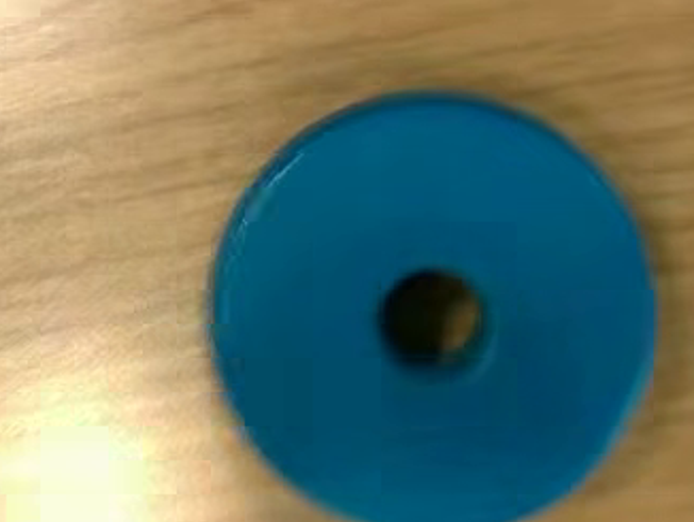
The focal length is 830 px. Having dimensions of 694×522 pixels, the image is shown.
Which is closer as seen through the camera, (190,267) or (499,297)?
(499,297)

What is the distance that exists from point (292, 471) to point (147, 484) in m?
0.035

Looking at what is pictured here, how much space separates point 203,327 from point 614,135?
75mm

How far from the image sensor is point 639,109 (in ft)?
0.436

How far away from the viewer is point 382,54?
5.34 inches

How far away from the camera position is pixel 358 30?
0.136 metres

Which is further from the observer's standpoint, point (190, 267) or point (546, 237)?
point (190, 267)

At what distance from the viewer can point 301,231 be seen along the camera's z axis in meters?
0.118

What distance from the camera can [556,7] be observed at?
13.3 centimetres

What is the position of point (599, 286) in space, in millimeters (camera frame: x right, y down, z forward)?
(36, 4, 116)

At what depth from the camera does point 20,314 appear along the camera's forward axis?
143mm

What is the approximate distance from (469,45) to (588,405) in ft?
0.197

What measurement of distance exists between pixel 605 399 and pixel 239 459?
0.062 m

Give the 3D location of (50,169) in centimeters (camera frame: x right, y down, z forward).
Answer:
(-5.0, -1.6, 14.1)

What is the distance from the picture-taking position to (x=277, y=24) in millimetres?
136

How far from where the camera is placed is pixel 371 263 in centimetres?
11.8

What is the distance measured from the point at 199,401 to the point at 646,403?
7.5cm

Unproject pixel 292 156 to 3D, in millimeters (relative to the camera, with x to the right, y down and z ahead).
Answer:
(-8, -15, 118)

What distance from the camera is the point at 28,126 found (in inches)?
5.54

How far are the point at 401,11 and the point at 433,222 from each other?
0.130ft
